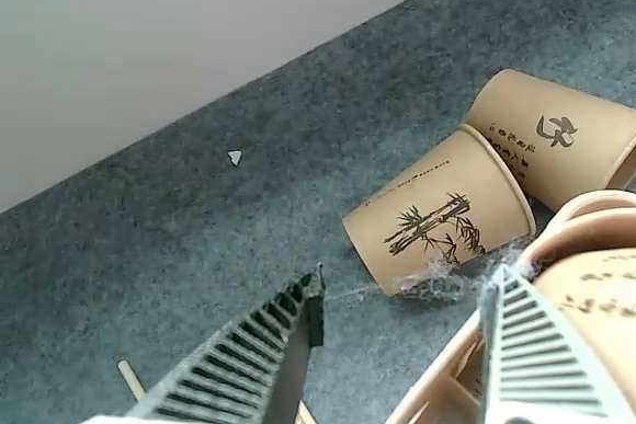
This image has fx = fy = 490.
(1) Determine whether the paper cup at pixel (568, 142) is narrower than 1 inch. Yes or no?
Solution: No
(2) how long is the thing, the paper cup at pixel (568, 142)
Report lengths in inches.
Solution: 4.0 inches
